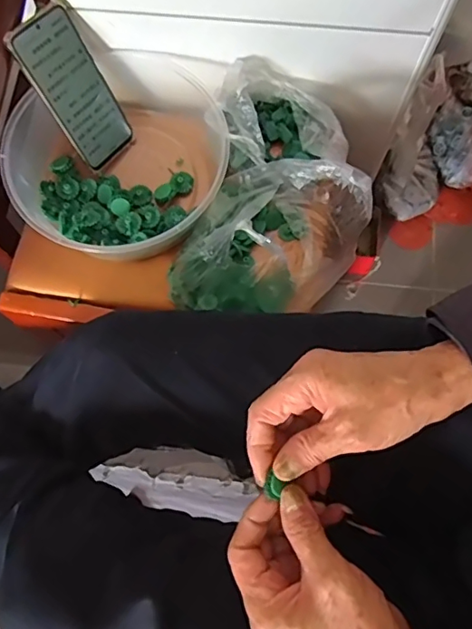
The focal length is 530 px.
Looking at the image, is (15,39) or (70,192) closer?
(15,39)

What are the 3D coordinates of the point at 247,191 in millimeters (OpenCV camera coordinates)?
(13, -138, 601)

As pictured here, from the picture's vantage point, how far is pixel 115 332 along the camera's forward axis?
47.4 cm

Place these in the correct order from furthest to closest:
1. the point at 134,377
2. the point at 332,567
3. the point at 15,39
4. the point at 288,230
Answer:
the point at 288,230 → the point at 15,39 → the point at 134,377 → the point at 332,567

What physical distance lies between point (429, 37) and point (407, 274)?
0.44 meters

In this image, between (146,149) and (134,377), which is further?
(146,149)

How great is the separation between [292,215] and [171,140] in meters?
0.18

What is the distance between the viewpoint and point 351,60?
0.59 metres

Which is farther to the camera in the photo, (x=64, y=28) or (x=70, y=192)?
(x=70, y=192)

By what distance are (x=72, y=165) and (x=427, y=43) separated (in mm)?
414

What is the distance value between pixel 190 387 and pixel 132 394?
53 millimetres

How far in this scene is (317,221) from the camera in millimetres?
593

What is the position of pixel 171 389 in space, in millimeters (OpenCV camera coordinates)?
(-55, 64, 457)

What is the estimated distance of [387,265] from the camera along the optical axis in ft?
3.05

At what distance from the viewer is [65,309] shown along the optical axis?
0.60 meters

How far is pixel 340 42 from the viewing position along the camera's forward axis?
0.57m

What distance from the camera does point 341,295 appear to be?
0.89 meters

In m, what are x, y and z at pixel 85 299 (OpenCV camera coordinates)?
(-0.174, -0.017, 0.613)

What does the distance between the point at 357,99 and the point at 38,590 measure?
23.92 inches

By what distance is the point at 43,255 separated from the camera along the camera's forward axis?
2.055 feet

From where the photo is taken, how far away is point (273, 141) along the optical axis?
65.5 centimetres

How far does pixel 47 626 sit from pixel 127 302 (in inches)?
13.38

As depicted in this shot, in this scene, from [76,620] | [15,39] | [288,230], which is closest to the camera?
[76,620]
